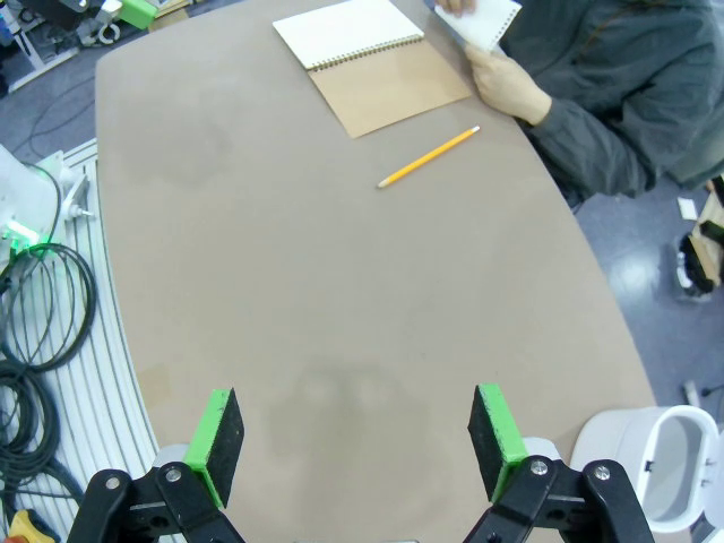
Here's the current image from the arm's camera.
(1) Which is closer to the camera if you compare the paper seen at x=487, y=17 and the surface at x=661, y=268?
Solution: the paper seen at x=487, y=17
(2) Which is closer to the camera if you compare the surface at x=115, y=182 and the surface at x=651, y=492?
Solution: the surface at x=651, y=492
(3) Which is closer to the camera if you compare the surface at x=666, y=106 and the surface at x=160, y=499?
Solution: the surface at x=160, y=499
